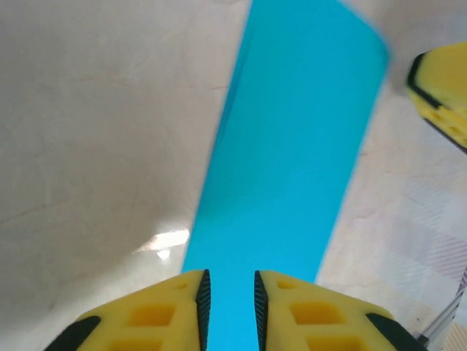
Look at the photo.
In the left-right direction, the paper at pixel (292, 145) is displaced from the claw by 2.9 cm right.
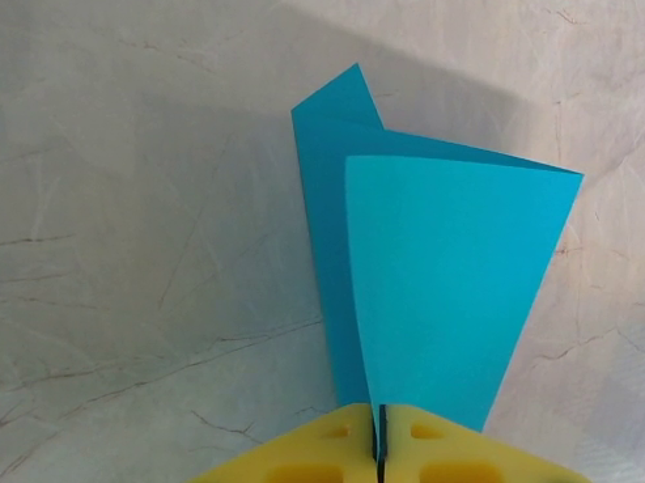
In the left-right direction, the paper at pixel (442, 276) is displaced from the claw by 1.8 cm right.
